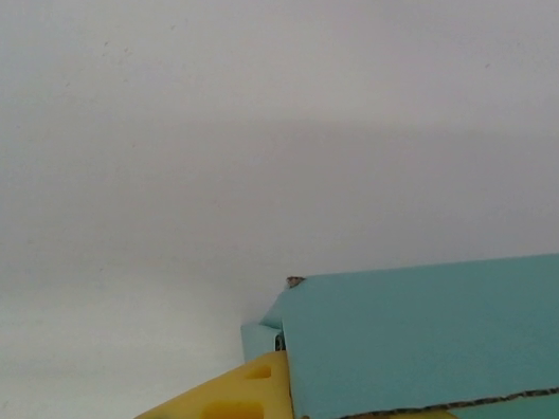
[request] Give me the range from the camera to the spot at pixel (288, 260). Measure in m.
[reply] 0.187 m.
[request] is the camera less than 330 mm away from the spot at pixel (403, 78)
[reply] Yes.
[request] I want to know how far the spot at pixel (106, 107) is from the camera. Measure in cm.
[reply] 18.9 cm.
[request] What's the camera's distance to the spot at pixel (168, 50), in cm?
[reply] 19.8 cm.
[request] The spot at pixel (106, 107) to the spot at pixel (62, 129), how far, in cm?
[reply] 2.1 cm.
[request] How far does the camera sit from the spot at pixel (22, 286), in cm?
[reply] 16.8 cm.
